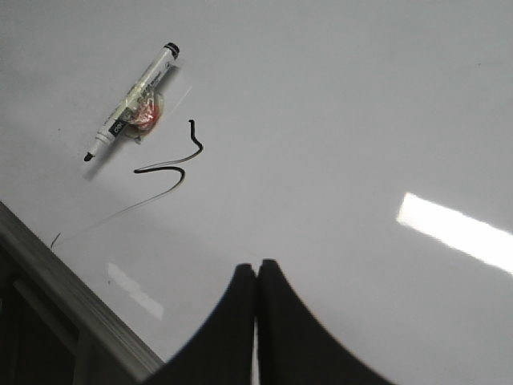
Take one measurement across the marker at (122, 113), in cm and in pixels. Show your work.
Real size ≈ 13.6 cm
Edges: (87, 160), (175, 45)
Size in pixels = √((175 − 87)² + (160 − 45)²) = 145 px
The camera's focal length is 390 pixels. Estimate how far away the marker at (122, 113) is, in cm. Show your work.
Depth = focal length × real size / size in pixels = 390 × 13.6 / 145 = 36.6 cm
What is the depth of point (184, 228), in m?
0.300
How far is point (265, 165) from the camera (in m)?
0.311
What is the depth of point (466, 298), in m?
0.231
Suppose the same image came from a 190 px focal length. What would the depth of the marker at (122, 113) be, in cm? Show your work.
Depth = focal length × real size / size in pixels = 190 × 13.6 / 145 = 17.8 cm
